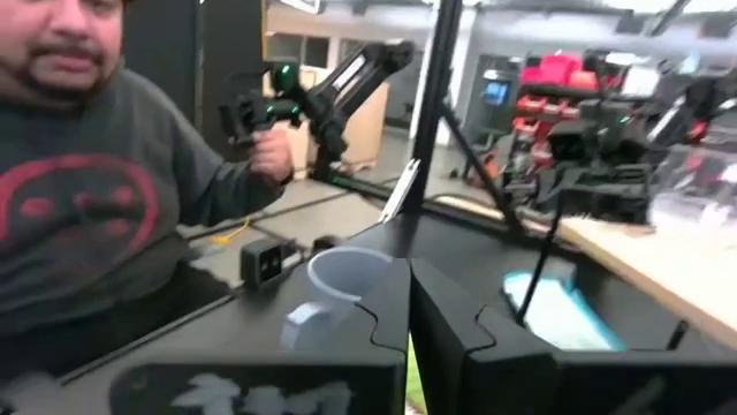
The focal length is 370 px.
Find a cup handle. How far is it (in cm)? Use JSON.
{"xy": [297, 333], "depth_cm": 26.6}
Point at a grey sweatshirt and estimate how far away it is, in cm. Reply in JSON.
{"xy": [113, 172], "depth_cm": 65.9}
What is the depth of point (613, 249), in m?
0.299
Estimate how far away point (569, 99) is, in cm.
213.2
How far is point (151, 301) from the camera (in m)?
0.752
